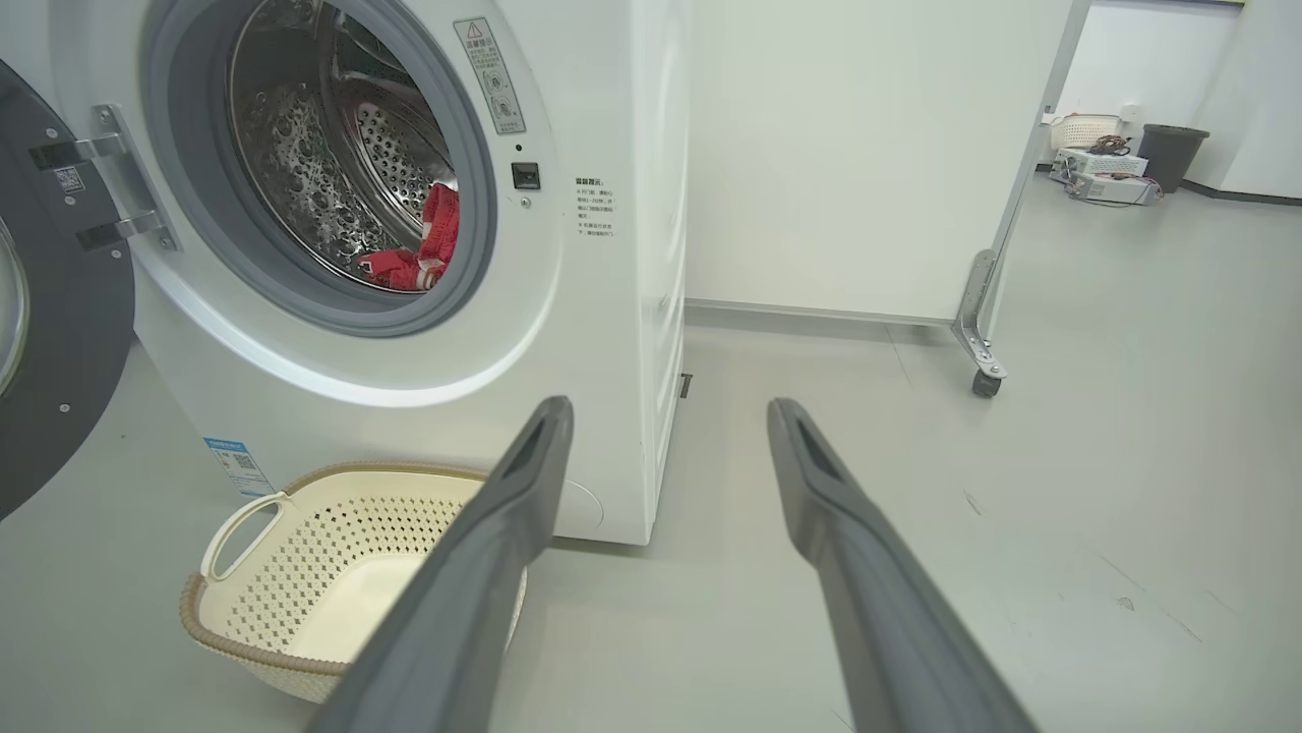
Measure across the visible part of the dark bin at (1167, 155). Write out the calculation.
True size ≈ 21.1 cm
Opposite edges: (1141, 141), (1188, 167)
Size in pixels = √((1188 − 1141)² + (167 − 141)²) = 54 px
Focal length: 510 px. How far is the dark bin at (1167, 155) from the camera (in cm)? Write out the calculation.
Distance from the camera = focal length × true size / size in pixels = 510 × 21.1 / 54 = 199.3 cm
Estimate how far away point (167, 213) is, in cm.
44.4
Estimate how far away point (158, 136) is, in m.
0.402
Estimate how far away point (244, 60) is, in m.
0.455
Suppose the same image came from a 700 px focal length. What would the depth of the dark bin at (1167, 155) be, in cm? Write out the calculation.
Distance from the camera = focal length × true size / size in pixels = 700 × 21.1 / 54 = 273.5 cm
